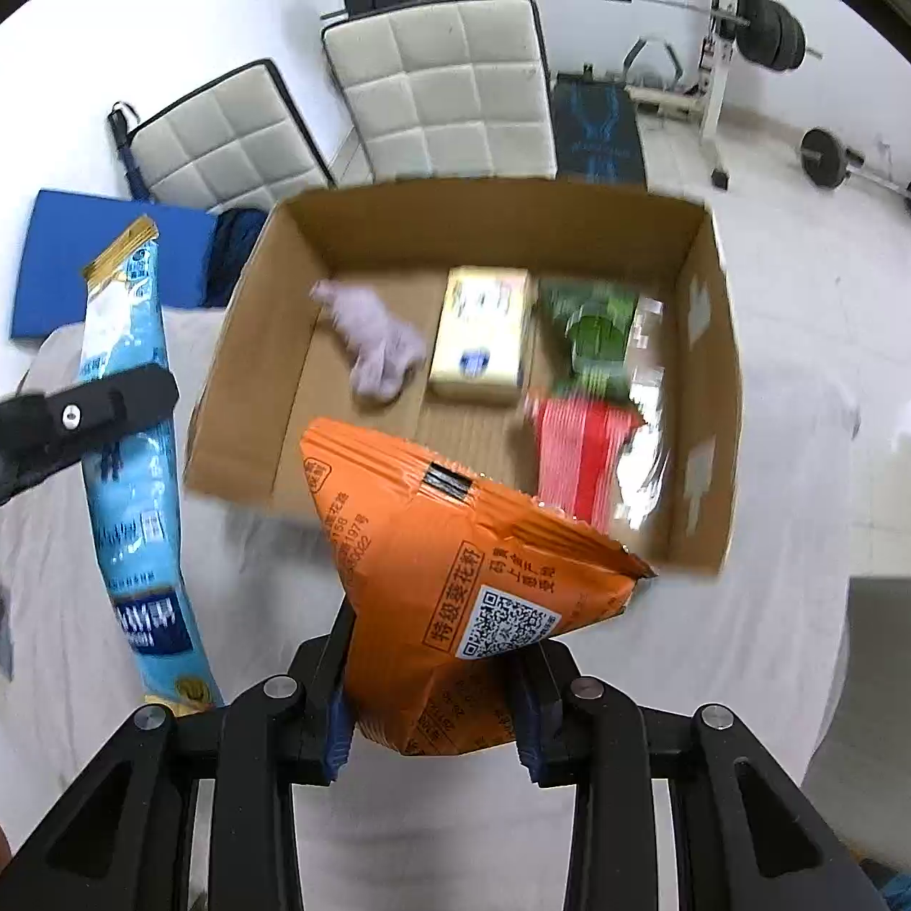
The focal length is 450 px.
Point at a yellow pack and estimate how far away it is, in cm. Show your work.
Pixel: (482, 338)
Opposite edges: (437, 331), (524, 339)
Span in pixels = sqrt((524 - 437)**2 + (339 - 331)**2) = 87 px
Physical span ~ 6.4 cm
Depth = focal length * physical span / span in pixels = 450 * 6.4 / 87 = 33.1 cm
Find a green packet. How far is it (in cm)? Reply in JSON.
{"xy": [593, 338], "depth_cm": 28.6}
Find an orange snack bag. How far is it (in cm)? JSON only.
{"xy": [456, 577], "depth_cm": 7.6}
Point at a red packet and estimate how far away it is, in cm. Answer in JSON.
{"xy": [578, 460], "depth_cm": 27.0}
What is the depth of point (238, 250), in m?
0.757
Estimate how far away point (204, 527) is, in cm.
37.6
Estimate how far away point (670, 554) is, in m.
0.282
